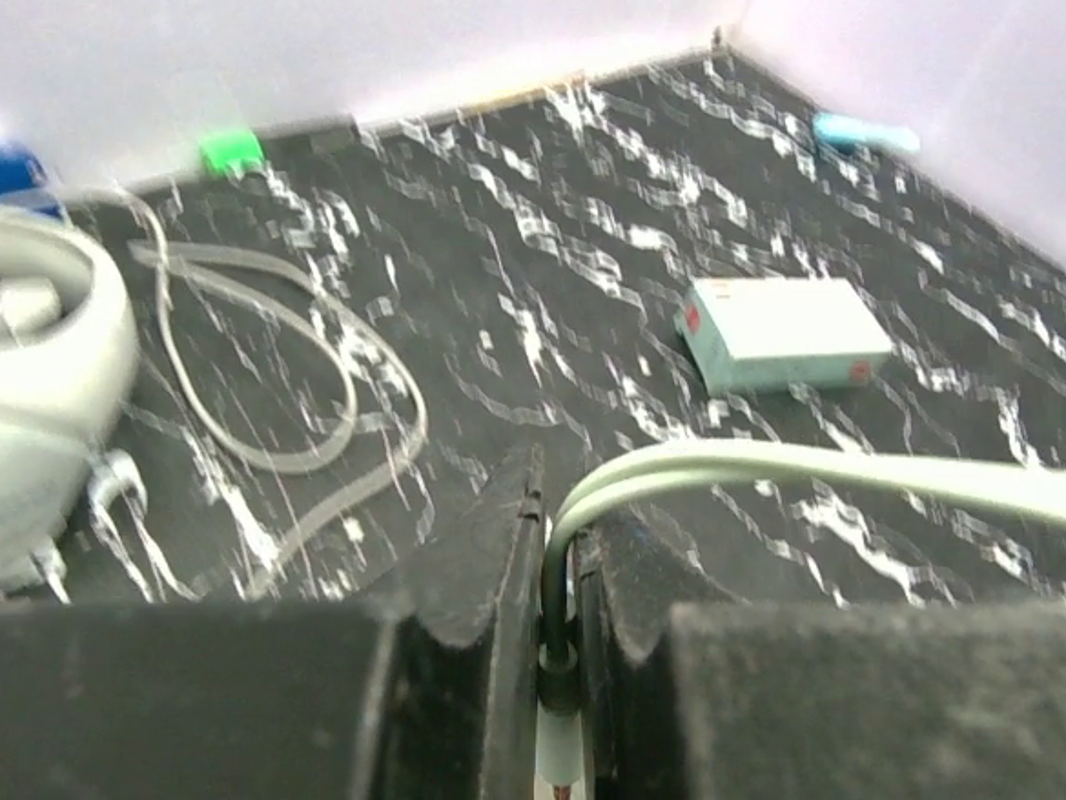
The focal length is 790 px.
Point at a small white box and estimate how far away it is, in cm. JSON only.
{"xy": [775, 330], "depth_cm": 44.7}
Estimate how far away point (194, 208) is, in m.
0.452
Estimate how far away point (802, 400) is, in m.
0.463
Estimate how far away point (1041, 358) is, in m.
0.553
